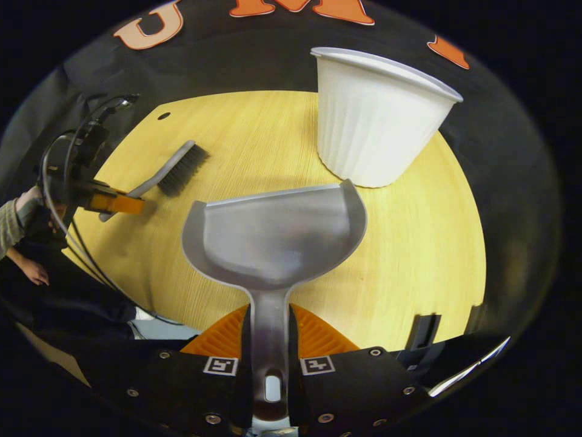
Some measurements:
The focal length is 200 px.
In camera coordinates, the spot at (x=350, y=94) has a depth of 155 millimetres.
The straight-line distance between the spot at (x=149, y=308) and the spot at (x=353, y=284) is 303 millimetres.
The difference in camera distance, the spot at (x=119, y=163) minus the spot at (x=368, y=353), is 301 millimetres.
The depth of the spot at (x=353, y=284) is 232 millimetres.
The z-distance from the camera to the spot at (x=149, y=308) is 210 millimetres.
By my estimate, the spot at (x=433, y=222) is 274 millimetres from the camera.
In camera coordinates, the spot at (x=354, y=110) has a depth of 172 millimetres.
